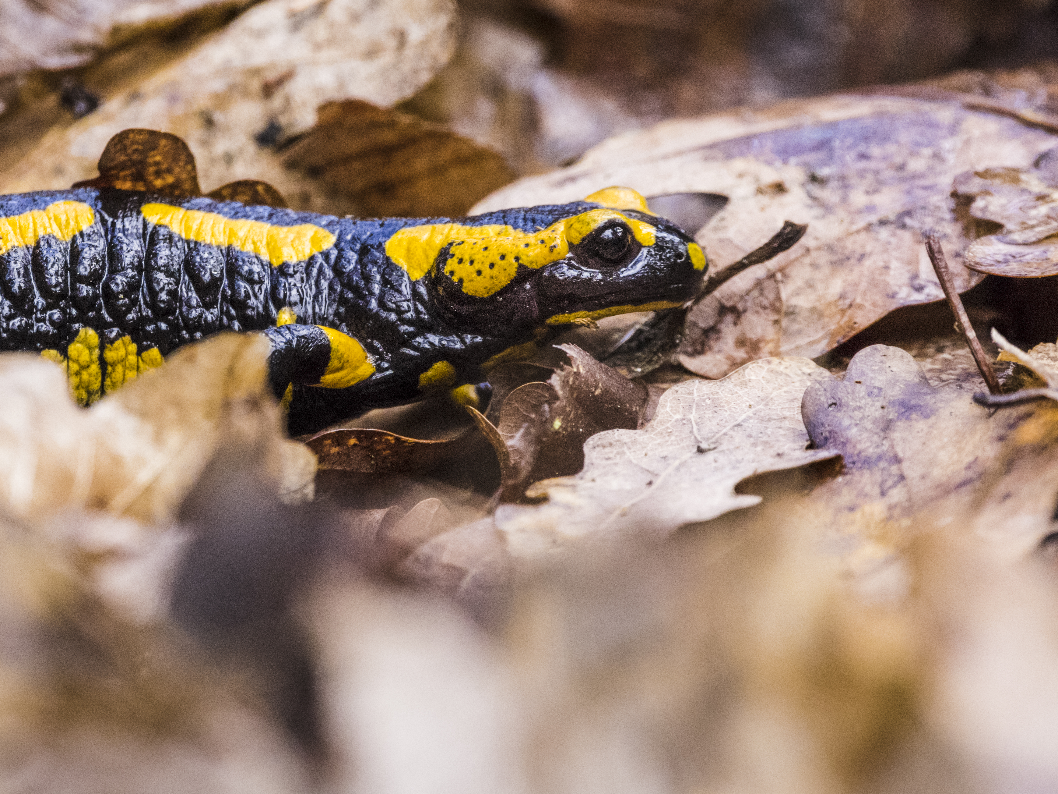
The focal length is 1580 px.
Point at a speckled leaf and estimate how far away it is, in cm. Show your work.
Location: (819, 189)
Edges: (482, 207), (1056, 145)
Span in the image = sqrt((1056 - 482)^2 + (207 - 145)^2) = 577 px
Real span: about 5.9 cm
Depth = focal length * real span / span in the image = 1580 * 5.9 / 577 = 16.2 cm
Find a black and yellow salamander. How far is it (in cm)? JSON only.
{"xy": [250, 279], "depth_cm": 18.0}
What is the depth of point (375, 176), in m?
0.19
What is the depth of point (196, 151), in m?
0.18
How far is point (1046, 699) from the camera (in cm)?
7.7
